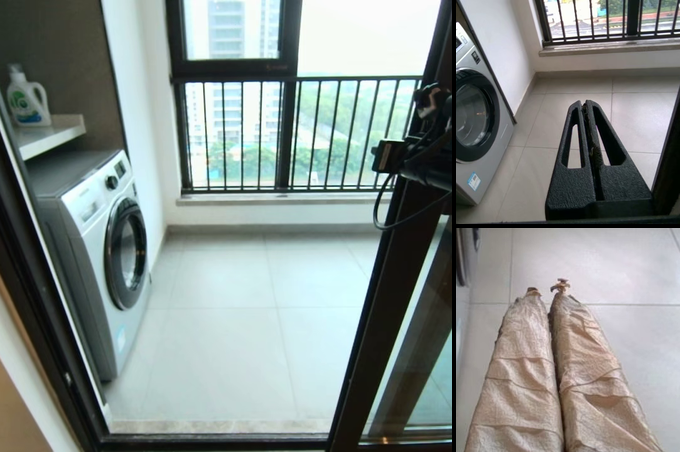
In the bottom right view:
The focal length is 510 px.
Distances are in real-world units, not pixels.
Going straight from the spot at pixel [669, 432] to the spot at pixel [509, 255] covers 0.87 metres.
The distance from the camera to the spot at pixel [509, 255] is 1.79 metres.
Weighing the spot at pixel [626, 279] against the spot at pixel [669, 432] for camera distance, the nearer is the spot at pixel [669, 432].
